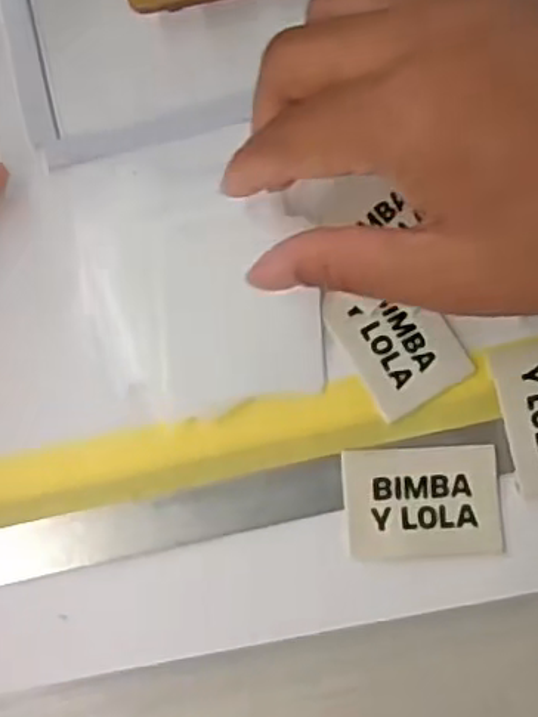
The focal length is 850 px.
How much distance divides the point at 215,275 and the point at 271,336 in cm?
2.8

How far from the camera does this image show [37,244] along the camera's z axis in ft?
0.963

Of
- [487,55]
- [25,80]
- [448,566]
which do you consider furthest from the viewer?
[25,80]

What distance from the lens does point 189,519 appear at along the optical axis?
27.7 centimetres

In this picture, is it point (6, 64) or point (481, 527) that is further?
point (6, 64)

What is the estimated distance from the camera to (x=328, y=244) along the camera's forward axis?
0.788 feet

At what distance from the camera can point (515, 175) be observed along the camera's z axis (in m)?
0.202

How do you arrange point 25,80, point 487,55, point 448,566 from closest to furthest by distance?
1. point 487,55
2. point 448,566
3. point 25,80

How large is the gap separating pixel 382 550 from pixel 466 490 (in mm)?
33

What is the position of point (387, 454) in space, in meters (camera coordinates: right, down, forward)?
(0.038, 0.031, 0.278)

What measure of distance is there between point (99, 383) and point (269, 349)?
58 mm

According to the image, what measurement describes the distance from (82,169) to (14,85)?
4.4cm

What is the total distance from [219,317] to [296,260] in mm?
49

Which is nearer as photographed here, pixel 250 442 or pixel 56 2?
pixel 250 442

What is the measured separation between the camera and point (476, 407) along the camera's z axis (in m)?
0.280

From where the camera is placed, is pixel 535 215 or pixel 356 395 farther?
pixel 356 395

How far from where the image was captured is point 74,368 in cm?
28.5

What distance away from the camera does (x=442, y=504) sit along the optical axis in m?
0.276

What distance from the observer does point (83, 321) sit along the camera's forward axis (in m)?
0.289

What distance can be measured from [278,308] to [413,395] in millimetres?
53

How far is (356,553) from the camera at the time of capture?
272 mm

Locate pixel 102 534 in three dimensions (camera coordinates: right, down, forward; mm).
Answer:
(-55, 58, 276)

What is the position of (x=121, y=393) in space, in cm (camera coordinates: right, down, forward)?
(-4.9, 1.2, 28.3)
